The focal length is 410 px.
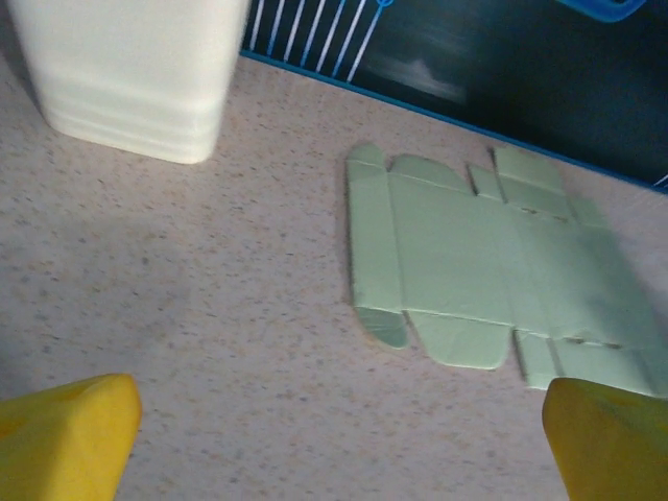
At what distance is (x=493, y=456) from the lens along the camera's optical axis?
0.27 meters

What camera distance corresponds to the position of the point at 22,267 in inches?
8.87

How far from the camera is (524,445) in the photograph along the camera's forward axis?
0.914 ft

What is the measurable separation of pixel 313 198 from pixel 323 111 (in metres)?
0.11

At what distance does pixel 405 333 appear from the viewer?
0.29 m

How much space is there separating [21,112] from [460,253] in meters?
0.35

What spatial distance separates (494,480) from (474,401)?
1.93 inches

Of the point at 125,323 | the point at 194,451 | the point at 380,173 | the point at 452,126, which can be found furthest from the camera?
the point at 452,126

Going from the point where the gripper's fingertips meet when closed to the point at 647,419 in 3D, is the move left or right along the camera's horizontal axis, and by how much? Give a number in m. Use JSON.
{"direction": "right", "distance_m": 0.052}

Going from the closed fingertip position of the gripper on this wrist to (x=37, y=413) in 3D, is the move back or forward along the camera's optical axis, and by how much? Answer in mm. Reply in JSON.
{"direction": "back", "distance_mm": 22}

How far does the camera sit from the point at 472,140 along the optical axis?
0.47m

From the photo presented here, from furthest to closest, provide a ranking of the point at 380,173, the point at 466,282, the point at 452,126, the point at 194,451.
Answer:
the point at 452,126 > the point at 380,173 > the point at 466,282 > the point at 194,451

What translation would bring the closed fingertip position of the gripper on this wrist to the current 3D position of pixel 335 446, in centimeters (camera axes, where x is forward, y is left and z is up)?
(14.1, 0.0, -7.9)

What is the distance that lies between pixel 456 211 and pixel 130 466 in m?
0.32

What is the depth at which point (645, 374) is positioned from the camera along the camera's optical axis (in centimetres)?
36.1

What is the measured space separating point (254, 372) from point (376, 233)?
15.0 cm

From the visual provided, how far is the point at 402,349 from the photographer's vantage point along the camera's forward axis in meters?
0.28

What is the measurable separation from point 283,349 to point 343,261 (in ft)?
0.28

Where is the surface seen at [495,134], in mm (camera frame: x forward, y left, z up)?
(511, -204, 146)

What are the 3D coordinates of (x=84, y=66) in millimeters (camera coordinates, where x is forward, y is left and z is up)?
(237, 148, 108)

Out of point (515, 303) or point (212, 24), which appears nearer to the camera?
point (212, 24)

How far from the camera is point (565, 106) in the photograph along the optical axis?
1.618ft

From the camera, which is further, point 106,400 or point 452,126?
point 452,126

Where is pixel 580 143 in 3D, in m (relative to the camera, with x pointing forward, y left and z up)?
(0.539, -0.331, 0.142)

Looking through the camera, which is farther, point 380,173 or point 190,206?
point 380,173

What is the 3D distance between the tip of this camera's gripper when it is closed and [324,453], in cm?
15.9

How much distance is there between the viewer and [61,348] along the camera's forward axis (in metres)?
0.21
